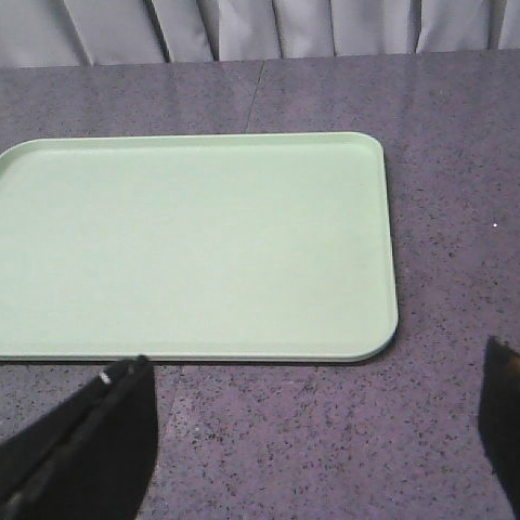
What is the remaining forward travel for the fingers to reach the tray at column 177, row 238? 31.1 cm
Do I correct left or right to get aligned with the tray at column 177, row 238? left
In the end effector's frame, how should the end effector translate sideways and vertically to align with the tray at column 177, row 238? 10.9 cm left; 7.5 cm down
